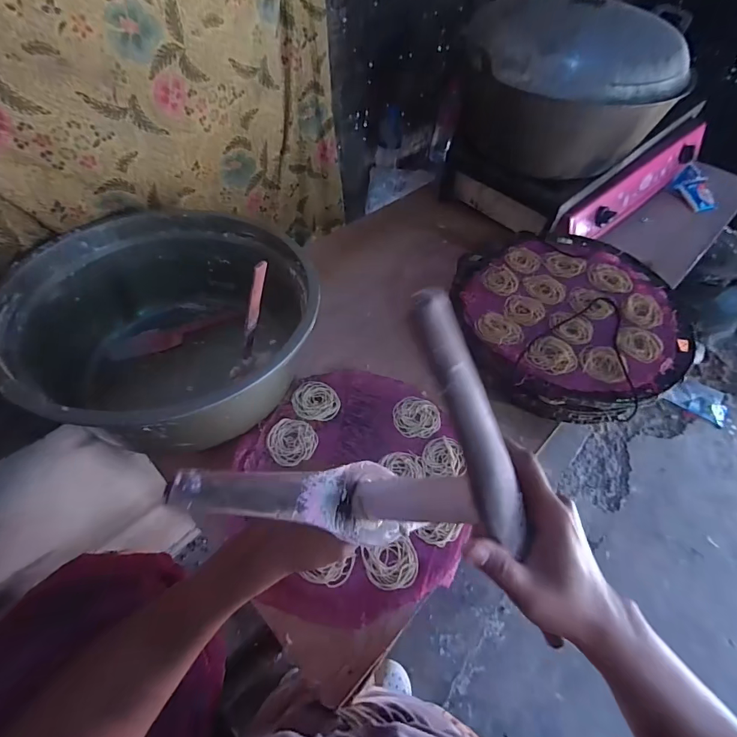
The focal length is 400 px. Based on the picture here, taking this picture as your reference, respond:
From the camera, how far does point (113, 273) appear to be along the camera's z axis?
67.4 centimetres

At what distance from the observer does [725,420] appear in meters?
1.852

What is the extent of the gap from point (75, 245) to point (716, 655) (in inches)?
80.89

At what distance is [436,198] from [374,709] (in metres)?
1.069

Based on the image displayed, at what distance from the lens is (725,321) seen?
1.978 metres

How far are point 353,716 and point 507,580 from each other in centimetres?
32.0

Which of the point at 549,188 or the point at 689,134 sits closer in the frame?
the point at 549,188

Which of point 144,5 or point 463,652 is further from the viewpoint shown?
point 463,652

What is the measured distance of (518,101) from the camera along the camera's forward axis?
75.5 cm

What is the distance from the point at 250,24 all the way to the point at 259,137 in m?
0.167

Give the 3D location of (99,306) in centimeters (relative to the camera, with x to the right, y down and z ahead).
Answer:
(-44.8, -10.4, 66.3)

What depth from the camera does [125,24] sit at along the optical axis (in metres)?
0.517

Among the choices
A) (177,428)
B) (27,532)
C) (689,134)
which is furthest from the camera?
(689,134)

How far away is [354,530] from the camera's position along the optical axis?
299 mm

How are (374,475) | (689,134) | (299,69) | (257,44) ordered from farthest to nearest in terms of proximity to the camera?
(689,134) → (299,69) → (257,44) → (374,475)

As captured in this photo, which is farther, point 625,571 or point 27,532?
point 625,571

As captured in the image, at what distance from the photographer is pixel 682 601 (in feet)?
4.531

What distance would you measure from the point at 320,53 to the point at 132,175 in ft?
1.454

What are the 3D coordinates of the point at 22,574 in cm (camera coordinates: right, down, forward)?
(-81.2, 48.4, 93.5)

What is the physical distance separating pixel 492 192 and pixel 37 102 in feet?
2.859

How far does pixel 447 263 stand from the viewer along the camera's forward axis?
2.936ft

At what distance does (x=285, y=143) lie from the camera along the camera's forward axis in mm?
822

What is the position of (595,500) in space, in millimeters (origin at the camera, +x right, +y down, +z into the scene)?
(913, 531, 1603)
